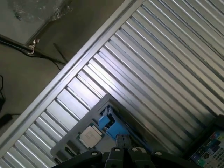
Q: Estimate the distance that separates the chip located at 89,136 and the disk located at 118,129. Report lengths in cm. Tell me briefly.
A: Approximately 16.2 cm.
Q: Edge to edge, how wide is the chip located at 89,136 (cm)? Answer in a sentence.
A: It measures about 4.9 cm.
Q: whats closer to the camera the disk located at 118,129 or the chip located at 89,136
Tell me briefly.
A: Should be the disk.
